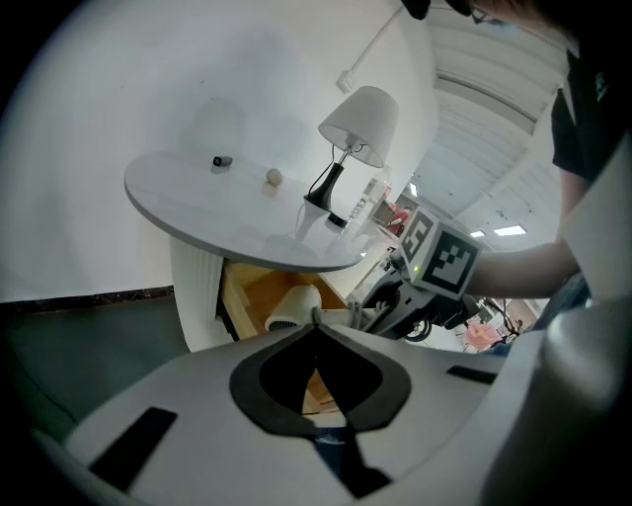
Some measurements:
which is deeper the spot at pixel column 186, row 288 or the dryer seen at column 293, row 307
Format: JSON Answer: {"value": "spot at pixel column 186, row 288"}
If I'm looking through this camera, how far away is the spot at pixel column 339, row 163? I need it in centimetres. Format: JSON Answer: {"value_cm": 39.8}
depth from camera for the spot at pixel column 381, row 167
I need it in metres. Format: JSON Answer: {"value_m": 0.387}
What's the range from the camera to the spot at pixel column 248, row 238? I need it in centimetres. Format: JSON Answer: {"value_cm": 13.2}
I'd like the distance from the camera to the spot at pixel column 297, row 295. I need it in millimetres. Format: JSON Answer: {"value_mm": 241}
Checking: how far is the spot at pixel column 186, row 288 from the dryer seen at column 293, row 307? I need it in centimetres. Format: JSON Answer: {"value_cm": 26.8}
